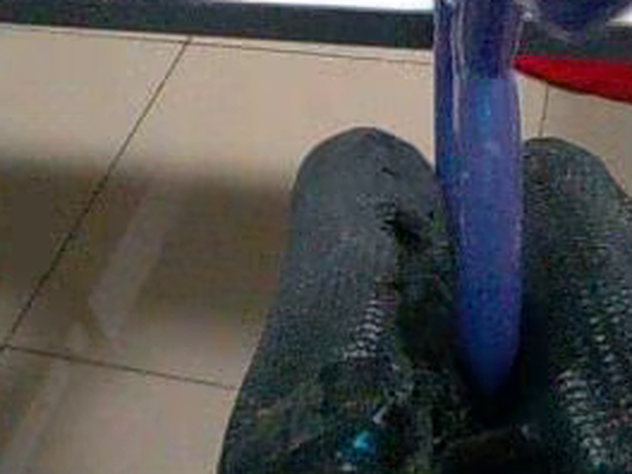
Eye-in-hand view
**please estimate depth for the point at (403, 17)
1: 30.6 centimetres 2: 21.4 centimetres**
1

**What is the distance between the camera and the point at (487, 56)?
1: 6.8 centimetres 2: 3.3 centimetres**
1

**The point at (262, 389) is how far from the camera?
1: 6.5 centimetres 2: 3.8 centimetres**
1

**Distance from camera: which is greater, the point at (518, 429) or the point at (386, 10)?
1: the point at (518, 429) 2: the point at (386, 10)**
2

